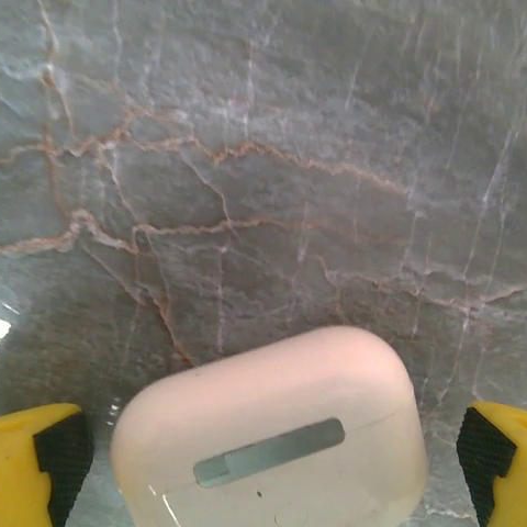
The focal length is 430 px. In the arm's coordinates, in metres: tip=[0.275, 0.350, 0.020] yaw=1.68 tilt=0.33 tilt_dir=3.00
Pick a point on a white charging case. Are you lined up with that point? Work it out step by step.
White charging case: at (293, 433)
Spot straight below the gripper: (271, 421)
Gap right in the image ≈ 0.003 m
Gap up in the image ≈ 0.006 m (measured parallel to the ground, though from here the point appears below the landing spot)
Image right, in the arm's axes = (cos(yaw), sin(yaw)) = (cos(1.68), sin(1.68)) = (-0.109, 0.994)
Image up, in the arm's axes = (-sin(yaw), cos(yaw)) = (-0.994, -0.109)
Move = gap right × image right + gap up × image up = 0.003 × (-0.109, 0.994) + 0.006 × (-0.994, -0.109) = (-0.006, 0.002) m
Goal = tip + move = (0.275, 0.350) + (-0.006, 0.002) = (0.269, 0.352) m
Distance to move = √((-0.006)² + 0.002²) = 0.006 m
Lined up (within 0.02 m)? 0.006 < 0.02, so yes
